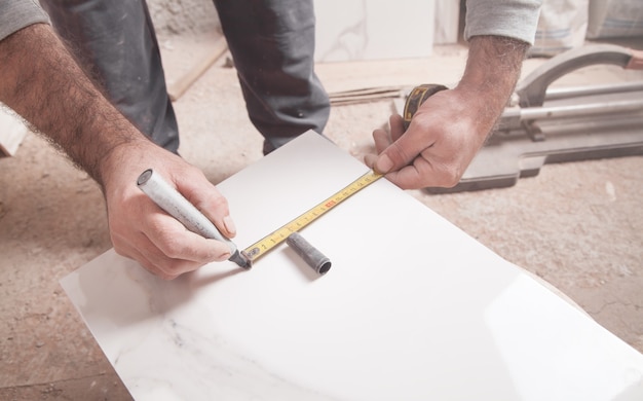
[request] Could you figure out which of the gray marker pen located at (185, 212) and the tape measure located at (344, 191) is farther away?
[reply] the tape measure
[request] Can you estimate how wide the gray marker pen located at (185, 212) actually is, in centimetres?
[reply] 1.7 cm
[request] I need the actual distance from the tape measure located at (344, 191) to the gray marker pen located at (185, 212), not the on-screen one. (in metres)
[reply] 0.185 m
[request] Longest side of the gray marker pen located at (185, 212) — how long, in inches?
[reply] 4.7 in
